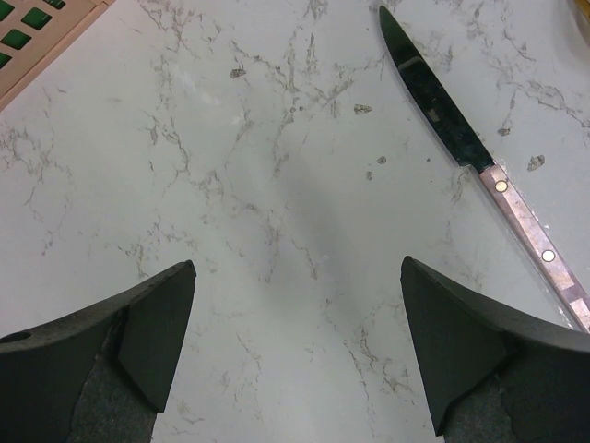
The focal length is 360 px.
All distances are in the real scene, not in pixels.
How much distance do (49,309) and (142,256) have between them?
9.3 cm

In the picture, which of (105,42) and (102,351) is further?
(105,42)

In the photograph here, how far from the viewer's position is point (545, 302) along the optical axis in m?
0.21

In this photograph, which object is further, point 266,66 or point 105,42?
point 105,42

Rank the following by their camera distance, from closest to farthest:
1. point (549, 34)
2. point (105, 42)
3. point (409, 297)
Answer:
point (409, 297) < point (549, 34) < point (105, 42)

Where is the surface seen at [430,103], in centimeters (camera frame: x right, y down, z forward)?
(7.6, -7.0, 21.0)

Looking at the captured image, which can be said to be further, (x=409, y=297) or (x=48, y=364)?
(x=409, y=297)

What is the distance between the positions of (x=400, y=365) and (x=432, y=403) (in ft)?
0.38

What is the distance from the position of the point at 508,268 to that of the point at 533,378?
166 millimetres

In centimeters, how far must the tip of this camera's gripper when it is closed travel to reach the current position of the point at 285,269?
8.9

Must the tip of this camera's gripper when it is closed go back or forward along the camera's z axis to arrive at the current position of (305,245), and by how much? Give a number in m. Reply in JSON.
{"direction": "forward", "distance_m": 0.084}

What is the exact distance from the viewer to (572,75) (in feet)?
0.65

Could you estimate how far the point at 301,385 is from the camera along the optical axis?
0.24m

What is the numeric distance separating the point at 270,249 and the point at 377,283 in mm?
72

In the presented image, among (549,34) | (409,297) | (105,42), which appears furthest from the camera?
(105,42)

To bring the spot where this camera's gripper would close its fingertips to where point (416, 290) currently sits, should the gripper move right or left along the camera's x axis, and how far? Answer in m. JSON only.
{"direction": "right", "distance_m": 0.043}

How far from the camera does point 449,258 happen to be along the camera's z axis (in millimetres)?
216

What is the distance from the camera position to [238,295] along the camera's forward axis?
244 mm

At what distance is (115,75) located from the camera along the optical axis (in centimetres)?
25.5

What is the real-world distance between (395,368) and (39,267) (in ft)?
0.89

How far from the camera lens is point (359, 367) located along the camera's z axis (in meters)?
0.23

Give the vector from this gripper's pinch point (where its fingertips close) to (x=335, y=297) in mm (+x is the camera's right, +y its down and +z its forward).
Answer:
(24, 29, 82)

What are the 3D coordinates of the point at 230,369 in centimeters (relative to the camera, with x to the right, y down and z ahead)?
(-4.8, 10.1, 24.8)

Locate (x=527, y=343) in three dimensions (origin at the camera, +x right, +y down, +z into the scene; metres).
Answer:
(0.042, 0.022, 0.066)

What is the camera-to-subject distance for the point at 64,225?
0.27 metres

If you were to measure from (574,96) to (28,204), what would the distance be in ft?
1.23

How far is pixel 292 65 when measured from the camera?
22.9 cm
